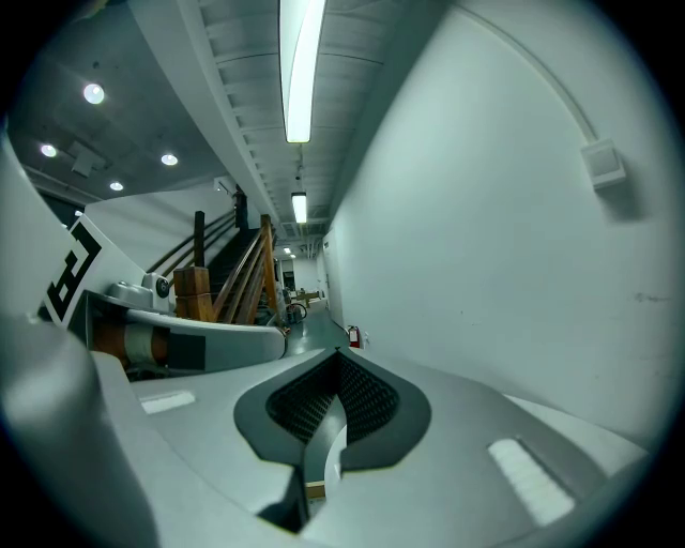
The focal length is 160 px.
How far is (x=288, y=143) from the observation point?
141.9 centimetres

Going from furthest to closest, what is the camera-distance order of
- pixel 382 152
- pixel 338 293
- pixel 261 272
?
pixel 338 293 > pixel 261 272 > pixel 382 152

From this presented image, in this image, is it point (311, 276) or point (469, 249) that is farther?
point (311, 276)

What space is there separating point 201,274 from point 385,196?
4.053 feet

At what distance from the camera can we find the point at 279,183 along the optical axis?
7.088ft

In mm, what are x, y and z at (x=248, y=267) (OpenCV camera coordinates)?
(-1063, -57, 1750)

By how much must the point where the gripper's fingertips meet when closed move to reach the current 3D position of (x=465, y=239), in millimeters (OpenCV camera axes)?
(458, -171, 383)

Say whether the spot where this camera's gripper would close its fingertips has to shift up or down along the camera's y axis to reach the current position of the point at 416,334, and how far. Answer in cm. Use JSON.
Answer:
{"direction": "down", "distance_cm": 30.4}

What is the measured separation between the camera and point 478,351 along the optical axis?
443mm

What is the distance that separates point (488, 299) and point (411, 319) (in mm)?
508

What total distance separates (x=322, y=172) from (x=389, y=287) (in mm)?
1850

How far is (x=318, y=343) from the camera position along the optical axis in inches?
101.91

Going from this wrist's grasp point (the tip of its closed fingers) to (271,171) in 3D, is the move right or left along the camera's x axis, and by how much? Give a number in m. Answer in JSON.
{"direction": "left", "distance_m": 0.896}

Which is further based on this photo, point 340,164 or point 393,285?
point 340,164

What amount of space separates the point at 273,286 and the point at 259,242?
812mm

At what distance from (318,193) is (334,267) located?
137.3 cm

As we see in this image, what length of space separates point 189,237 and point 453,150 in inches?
138.78

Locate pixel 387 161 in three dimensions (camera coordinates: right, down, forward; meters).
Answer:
(0.308, -0.706, 0.888)

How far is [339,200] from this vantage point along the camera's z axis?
87.51 inches

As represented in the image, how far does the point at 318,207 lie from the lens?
3.205 meters

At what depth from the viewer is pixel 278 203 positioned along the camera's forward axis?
2790 millimetres

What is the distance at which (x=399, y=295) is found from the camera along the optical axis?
99.4cm

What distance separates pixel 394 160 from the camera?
819mm

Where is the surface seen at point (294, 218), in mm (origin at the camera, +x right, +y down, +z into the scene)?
(-1029, -1223, 3552)

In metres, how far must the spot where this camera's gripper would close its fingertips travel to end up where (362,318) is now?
1.781

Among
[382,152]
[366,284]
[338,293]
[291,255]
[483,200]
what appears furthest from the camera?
[291,255]

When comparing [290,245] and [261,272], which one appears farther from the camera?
[290,245]
